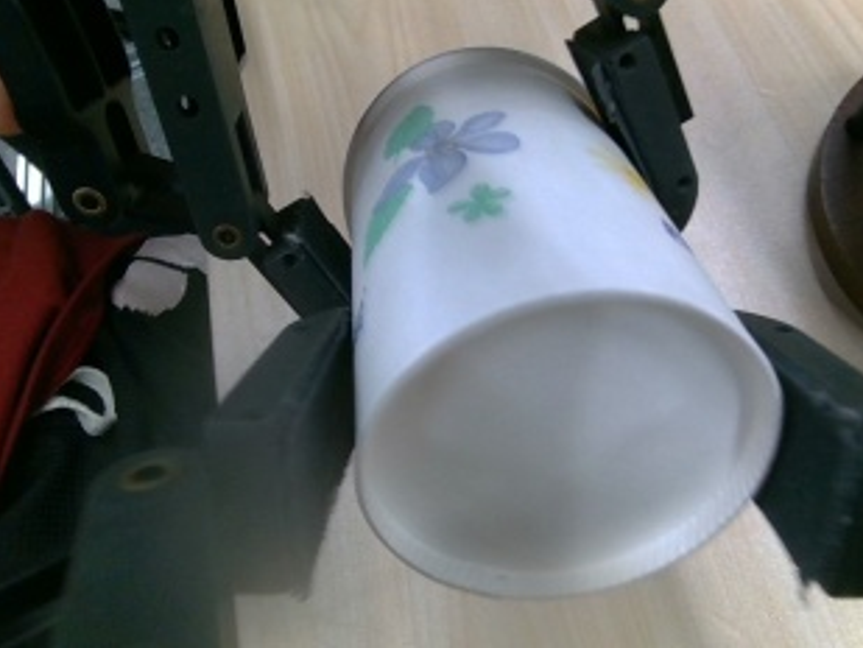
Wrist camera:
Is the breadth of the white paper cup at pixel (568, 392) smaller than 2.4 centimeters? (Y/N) N
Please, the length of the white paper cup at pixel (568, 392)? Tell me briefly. Roughly 8.4 centimeters at its longest.
